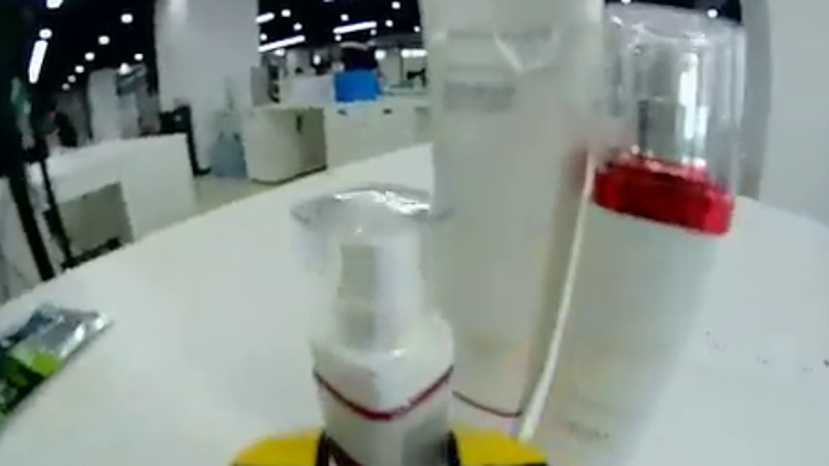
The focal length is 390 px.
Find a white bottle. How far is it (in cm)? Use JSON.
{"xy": [382, 344], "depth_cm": 8.0}
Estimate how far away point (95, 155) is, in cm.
156.1
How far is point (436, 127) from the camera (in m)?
0.114
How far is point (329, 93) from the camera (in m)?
2.929
